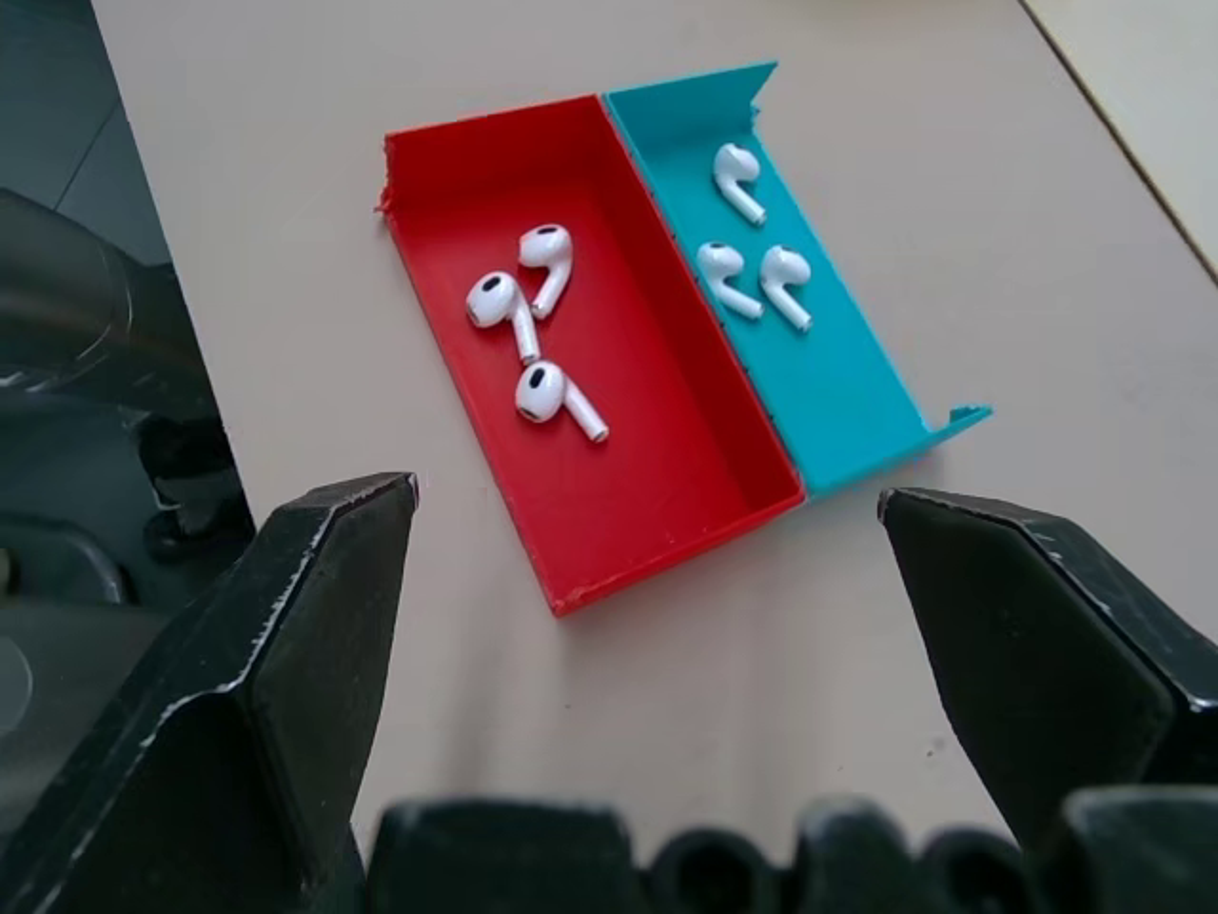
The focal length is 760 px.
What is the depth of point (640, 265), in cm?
24.7
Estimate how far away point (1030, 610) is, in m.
0.072
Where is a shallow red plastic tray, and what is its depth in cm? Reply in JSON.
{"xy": [691, 471], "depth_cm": 23.2}
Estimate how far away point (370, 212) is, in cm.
24.6
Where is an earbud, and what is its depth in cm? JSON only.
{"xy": [497, 299], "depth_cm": 22.7}
